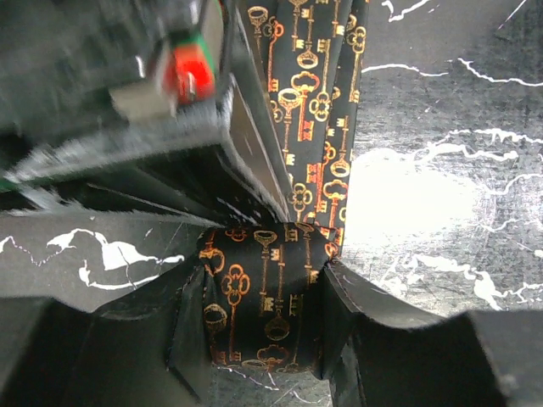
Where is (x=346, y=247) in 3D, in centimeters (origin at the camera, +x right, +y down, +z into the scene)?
(3.5, 1.9, 15.6)

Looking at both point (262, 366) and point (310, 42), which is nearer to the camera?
point (262, 366)

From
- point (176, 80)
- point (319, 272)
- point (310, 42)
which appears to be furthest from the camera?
point (310, 42)

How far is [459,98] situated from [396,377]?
161 millimetres

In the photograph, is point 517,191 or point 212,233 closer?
point 212,233

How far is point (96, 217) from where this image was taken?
0.161m

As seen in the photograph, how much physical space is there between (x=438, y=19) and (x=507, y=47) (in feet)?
0.115

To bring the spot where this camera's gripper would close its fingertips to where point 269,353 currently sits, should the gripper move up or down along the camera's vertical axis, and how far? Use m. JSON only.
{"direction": "down", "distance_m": 0.032}

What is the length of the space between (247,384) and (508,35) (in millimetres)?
208

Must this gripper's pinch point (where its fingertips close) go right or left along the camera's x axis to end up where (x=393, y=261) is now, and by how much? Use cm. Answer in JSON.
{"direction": "right", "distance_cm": 5.9}

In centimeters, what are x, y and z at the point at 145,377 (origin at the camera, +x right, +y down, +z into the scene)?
(-1.4, 1.8, 3.5)

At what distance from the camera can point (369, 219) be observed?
0.513 feet

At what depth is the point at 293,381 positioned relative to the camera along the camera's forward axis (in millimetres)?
155

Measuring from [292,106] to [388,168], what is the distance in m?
0.054

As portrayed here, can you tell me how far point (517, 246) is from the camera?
0.503ft

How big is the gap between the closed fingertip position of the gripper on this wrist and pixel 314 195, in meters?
0.032

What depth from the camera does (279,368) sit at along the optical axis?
119 millimetres

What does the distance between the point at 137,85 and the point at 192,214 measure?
0.063m

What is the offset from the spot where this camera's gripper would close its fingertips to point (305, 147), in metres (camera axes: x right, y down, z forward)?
(0.017, -0.046, 0.001)

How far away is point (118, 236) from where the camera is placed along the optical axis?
0.528 ft

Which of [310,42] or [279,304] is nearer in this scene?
[279,304]

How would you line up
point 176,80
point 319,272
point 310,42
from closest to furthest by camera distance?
point 176,80 → point 319,272 → point 310,42

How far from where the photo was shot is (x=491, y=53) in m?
0.156

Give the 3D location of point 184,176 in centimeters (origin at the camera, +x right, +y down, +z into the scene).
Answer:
(-2.6, -0.9, 9.6)

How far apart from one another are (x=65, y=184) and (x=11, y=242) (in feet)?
0.337

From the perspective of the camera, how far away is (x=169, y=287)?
89 millimetres

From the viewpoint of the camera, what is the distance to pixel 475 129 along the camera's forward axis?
156 millimetres
